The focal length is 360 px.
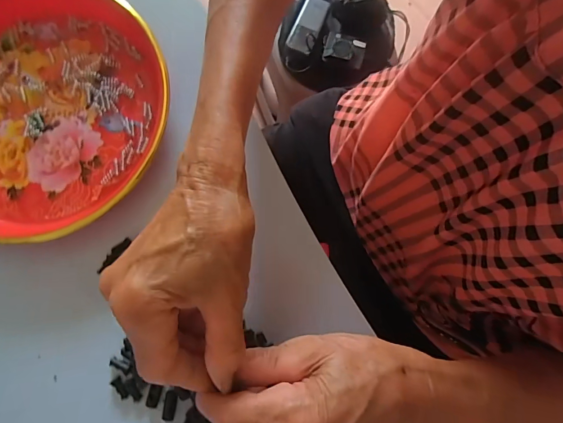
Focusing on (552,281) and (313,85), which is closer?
(552,281)

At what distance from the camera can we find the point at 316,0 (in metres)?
0.714

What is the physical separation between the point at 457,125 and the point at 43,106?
0.318 metres

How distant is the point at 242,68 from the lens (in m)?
0.202

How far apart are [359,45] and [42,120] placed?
62.1 cm

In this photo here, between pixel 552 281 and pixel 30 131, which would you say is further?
pixel 30 131

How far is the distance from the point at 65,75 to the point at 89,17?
5.8cm

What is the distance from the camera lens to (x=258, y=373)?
210mm

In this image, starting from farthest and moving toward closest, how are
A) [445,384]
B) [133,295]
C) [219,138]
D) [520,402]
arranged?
[520,402] → [445,384] → [219,138] → [133,295]

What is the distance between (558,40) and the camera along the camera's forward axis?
16.9 centimetres

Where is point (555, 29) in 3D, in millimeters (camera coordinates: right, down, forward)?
(122, -83, 171)

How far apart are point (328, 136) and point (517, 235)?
0.263 metres

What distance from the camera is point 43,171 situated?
10.88 inches

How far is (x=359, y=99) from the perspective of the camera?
1.444 feet

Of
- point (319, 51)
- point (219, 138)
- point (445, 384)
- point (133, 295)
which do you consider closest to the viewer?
point (133, 295)

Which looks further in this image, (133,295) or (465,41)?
(465,41)

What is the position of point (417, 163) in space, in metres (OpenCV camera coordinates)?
(0.105, -0.038, 0.291)

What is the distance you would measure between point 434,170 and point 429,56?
0.281 ft

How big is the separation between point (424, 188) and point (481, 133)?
81 millimetres

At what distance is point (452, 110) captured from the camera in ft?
0.757

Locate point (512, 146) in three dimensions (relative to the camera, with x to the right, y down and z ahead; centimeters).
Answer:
(13.3, -3.9, 22.4)

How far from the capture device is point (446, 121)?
240mm

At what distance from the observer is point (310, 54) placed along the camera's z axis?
702mm
